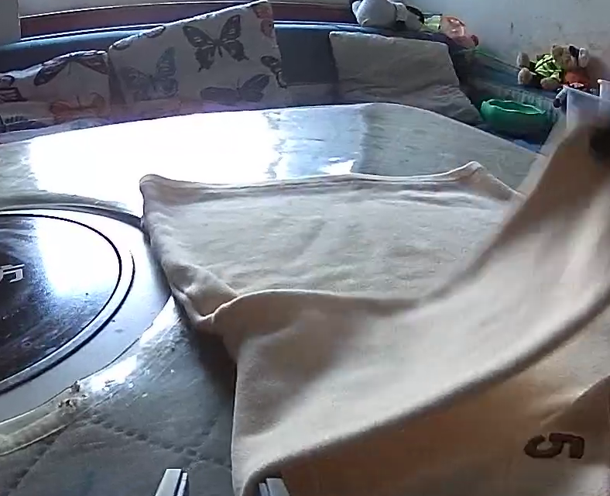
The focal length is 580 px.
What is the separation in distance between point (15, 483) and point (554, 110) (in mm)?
2385

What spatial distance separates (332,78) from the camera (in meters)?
2.32

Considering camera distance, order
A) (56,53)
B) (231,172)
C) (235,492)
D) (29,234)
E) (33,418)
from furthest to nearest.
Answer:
(56,53)
(231,172)
(29,234)
(33,418)
(235,492)

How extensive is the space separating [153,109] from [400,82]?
103.1 centimetres

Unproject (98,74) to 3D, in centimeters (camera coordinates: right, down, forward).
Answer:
(-65.9, -59.5, 178.4)

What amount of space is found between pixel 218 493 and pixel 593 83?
8.270 ft

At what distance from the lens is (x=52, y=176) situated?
47.6cm

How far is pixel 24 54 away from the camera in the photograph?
172.1cm

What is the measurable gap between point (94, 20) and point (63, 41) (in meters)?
0.46

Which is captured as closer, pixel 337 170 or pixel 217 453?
pixel 217 453

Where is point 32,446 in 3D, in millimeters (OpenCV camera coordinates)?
(-101, 72, 189)

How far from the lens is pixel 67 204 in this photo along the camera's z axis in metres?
0.42

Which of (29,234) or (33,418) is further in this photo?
(29,234)

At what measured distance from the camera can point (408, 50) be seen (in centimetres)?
235.3

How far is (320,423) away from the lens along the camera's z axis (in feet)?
0.60

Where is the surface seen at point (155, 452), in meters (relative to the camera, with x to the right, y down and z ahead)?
(-0.053, 0.073, 0.195)

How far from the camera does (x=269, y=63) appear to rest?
81.49 inches

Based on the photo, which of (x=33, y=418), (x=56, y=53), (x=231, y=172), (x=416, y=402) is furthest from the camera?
(x=56, y=53)

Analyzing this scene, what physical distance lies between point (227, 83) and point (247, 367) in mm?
1894

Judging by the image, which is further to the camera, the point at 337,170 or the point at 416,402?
the point at 337,170

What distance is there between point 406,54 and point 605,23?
903mm

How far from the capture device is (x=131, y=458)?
0.625ft

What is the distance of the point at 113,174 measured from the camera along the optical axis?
1.561 ft
